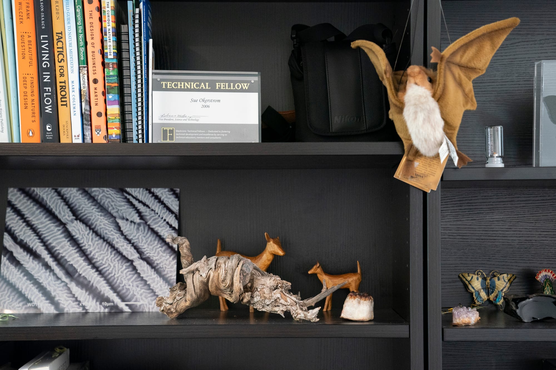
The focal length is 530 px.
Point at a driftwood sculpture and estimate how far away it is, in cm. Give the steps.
Position in the image: (234, 286)
Endpoints: (179, 271), (331, 293)
Size in pixels = √((331 − 179)² + (293 − 271)²) = 154 px
Physical size ≈ 21.9 cm
Depth = focal length × physical size ÷ size in pixels = 530 × 21.9 ÷ 154 = 75.4 cm
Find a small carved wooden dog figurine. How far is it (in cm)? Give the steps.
Position in the image: (256, 259)
Endpoints: (218, 297), (278, 239)
Size in pixels = √((278 − 218)² + (297 − 239)²) = 83 px
Physical size ≈ 13.2 cm
Depth = focal length × physical size ÷ size in pixels = 530 × 13.2 ÷ 83 = 84.3 cm
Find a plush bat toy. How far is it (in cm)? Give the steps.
Position in the image: (436, 89)
Endpoints: (398, 133), (511, 18)
Size in pixels = √((511 − 398)² + (133 − 18)²) = 161 px
Physical size ≈ 21.1 cm
Depth = focal length × physical size ÷ size in pixels = 530 × 21.1 ÷ 161 = 69.5 cm
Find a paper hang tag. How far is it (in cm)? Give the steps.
Position in the image: (421, 171)
Endpoints: (393, 175), (443, 170)
Size in pixels = √((443 − 393)² + (175 − 170)²) = 50 px
Physical size ≈ 6.8 cm
Depth = focal length × physical size ÷ size in pixels = 530 × 6.8 ÷ 50 = 72.1 cm
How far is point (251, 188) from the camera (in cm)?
88.3
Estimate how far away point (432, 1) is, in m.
0.72
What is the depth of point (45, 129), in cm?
73.0
